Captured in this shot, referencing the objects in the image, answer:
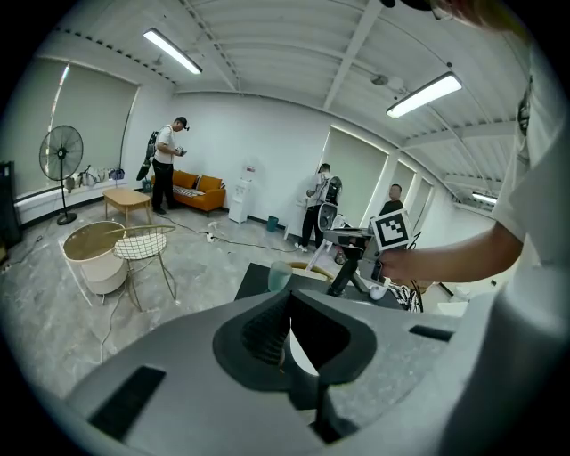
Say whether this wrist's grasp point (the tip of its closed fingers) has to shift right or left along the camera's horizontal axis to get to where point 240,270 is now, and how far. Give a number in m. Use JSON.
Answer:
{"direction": "left", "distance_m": 0.538}

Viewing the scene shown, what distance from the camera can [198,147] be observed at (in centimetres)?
248.2

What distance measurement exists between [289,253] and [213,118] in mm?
3269

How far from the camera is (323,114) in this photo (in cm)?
225.2

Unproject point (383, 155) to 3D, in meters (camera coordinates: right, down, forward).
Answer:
(2.257, -1.642, 2.512)

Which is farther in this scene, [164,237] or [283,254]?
[283,254]

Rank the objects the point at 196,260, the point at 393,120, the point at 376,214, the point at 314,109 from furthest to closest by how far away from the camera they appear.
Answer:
1. the point at 376,214
2. the point at 314,109
3. the point at 393,120
4. the point at 196,260

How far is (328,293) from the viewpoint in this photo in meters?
0.518

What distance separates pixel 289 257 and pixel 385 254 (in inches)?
74.65

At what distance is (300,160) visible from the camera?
2577mm

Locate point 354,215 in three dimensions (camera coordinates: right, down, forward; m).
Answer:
(1.641, -0.241, 3.001)

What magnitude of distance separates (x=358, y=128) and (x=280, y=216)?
2631 mm

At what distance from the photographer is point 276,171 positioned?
2.653m

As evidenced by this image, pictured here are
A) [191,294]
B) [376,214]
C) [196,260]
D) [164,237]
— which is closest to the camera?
[164,237]

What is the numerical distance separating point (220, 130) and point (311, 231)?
2.847m

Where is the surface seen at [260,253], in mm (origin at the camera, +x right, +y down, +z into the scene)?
(-376, 404, 1946)

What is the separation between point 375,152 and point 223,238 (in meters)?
3.567

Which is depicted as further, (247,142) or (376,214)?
(376,214)

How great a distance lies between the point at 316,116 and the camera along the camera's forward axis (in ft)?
7.456

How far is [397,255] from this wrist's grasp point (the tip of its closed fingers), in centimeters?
23.7

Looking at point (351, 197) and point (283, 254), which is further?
point (351, 197)

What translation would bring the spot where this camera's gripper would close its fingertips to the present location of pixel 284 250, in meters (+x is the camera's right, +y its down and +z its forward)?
(-0.032, 0.359, 2.110)

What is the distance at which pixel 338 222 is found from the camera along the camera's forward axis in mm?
2461

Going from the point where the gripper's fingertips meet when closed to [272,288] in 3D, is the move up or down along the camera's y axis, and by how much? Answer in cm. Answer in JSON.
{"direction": "down", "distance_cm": 16.6}

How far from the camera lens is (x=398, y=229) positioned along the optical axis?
0.647 feet

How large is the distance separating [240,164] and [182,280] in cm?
240.1

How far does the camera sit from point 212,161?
2595 millimetres
